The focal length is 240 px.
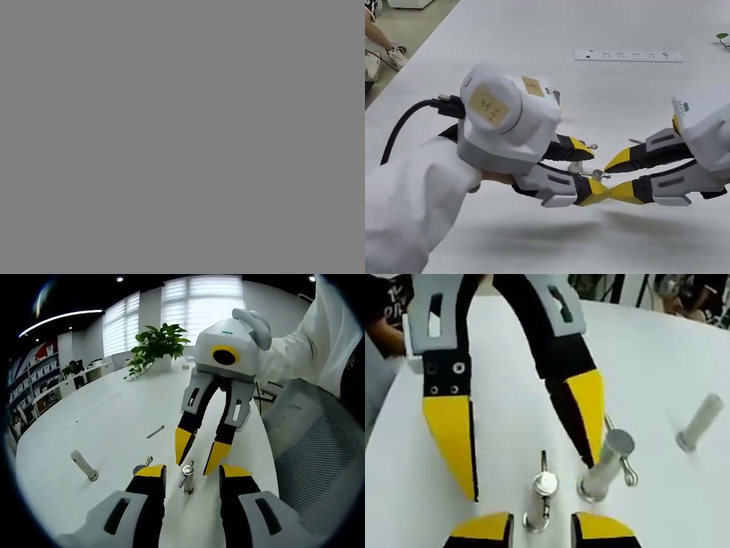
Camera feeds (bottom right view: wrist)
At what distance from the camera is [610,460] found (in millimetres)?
140

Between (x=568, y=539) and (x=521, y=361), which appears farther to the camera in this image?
(x=521, y=361)

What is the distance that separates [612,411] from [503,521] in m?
0.18

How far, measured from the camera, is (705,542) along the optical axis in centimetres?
15.2

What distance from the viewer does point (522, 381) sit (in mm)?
268

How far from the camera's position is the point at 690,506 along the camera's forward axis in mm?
178

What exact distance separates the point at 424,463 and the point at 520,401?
0.11 meters

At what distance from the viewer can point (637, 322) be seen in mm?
452

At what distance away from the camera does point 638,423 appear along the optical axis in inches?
9.63

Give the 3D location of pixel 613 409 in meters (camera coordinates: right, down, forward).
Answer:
(0.071, -0.001, 0.254)

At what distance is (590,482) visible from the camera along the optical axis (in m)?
0.17

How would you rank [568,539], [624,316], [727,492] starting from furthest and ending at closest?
[624,316]
[727,492]
[568,539]

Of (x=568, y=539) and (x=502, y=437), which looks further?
(x=502, y=437)

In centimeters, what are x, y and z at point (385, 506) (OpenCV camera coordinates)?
(-12.2, 7.5, 14.5)

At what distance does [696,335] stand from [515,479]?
52.8 centimetres

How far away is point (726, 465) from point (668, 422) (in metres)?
0.09

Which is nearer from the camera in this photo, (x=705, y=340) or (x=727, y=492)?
(x=727, y=492)

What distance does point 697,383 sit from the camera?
32.3 centimetres

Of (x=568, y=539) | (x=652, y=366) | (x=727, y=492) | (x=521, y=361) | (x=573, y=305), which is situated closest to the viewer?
(x=573, y=305)

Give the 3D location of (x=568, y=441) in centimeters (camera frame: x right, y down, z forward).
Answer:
(1.9, 2.8, 21.6)

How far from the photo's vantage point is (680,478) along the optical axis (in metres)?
0.20

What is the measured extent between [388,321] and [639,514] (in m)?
0.77

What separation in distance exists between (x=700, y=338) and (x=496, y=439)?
20.62 inches
